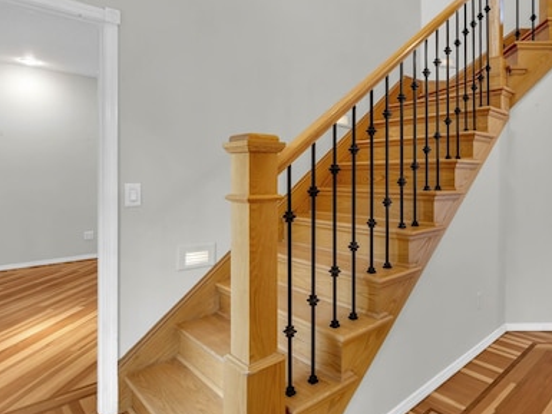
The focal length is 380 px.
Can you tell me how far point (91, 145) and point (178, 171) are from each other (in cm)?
433

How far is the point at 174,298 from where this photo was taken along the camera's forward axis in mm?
2354

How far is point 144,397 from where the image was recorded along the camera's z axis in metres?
2.07

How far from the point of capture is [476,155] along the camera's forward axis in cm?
228

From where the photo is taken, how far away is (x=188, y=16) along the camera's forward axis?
7.54ft

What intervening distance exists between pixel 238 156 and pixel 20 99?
17.4 ft

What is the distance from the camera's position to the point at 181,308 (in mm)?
2381

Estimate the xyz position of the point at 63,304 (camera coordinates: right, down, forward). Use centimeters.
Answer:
(-192, 88, 405)

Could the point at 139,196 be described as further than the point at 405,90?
No

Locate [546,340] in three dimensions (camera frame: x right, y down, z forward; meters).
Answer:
(1.99, 0.98, 2.57)

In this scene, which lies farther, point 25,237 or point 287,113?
point 25,237

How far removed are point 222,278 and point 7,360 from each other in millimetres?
1555

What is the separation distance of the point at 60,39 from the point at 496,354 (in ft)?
16.5

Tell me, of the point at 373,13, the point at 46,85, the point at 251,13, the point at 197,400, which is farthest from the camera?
the point at 46,85

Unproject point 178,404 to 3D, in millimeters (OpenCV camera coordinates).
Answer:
(-429, 920, 1978)

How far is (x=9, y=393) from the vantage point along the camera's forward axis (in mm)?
2534

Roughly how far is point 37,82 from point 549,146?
20.0 ft

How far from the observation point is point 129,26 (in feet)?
6.98

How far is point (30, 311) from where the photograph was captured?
3874 millimetres

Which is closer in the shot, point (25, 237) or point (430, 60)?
point (430, 60)

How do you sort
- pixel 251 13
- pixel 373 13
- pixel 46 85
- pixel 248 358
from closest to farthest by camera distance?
1. pixel 248 358
2. pixel 251 13
3. pixel 373 13
4. pixel 46 85

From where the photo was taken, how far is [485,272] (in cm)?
246

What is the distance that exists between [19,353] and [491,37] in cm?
400
